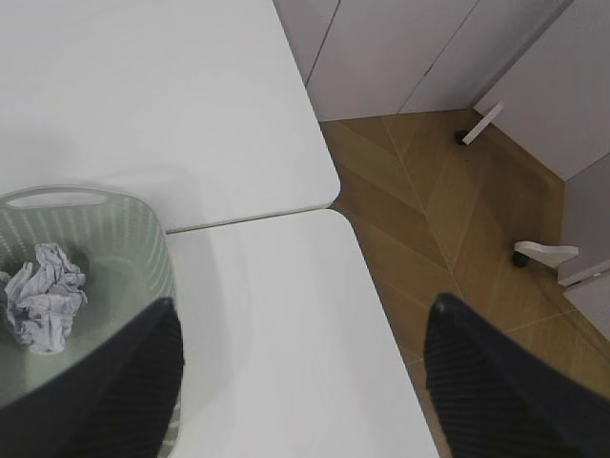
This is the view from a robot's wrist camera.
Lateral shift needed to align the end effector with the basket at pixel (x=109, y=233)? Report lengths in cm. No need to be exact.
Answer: 16 centimetres to the left
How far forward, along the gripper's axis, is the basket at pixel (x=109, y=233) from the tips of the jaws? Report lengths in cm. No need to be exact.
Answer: 27 centimetres
